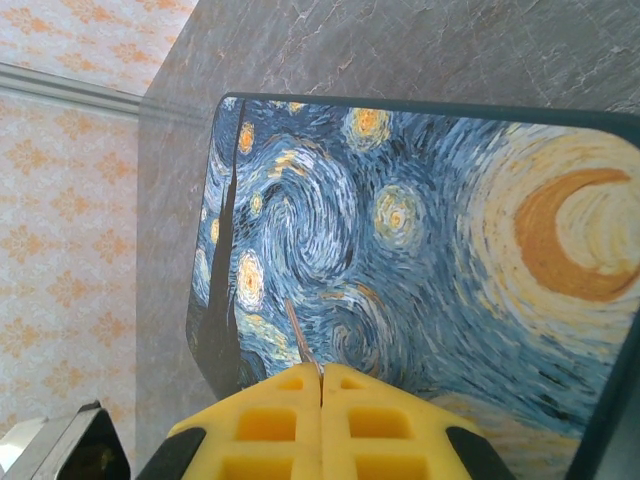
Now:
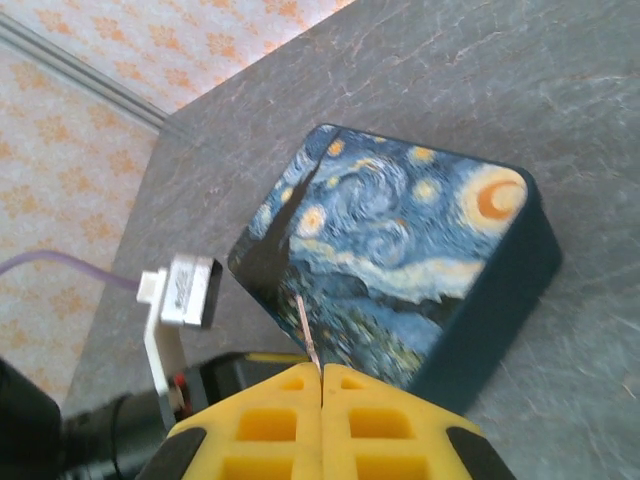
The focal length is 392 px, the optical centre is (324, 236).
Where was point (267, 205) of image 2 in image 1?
[201, 249]
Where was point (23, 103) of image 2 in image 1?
out of view
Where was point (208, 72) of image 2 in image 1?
[157, 35]
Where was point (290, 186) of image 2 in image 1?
[215, 216]
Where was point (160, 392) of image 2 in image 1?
out of view
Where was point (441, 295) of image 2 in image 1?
out of view
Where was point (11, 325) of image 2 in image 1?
[62, 366]
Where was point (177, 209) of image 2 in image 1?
[169, 215]
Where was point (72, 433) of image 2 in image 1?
moved
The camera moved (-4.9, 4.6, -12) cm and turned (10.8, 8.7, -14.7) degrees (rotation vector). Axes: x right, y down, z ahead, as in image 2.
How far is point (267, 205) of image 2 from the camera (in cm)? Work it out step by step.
In image 1: (201, 249)
Lens distortion: small
Corrected for the turn = (201, 249) rotated by (-10.8, -8.7, 14.7) degrees = (120, 284)
Parallax in x = 120 − 267 = -147 px
Pixels from centre = 120 − 324 = -204 px
Depth = (focal length × move right − pixels from centre × move ahead) / parallax = (392 × (-4.9) − (-204) × (-12)) / (-147) = (-1920.8 − 2448) / (-147) = -4368.8 / (-147) = 29.7 cm
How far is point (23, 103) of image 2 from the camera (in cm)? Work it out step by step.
In image 1: out of view, so can't triangulate
Depth ≈ 66.5 cm
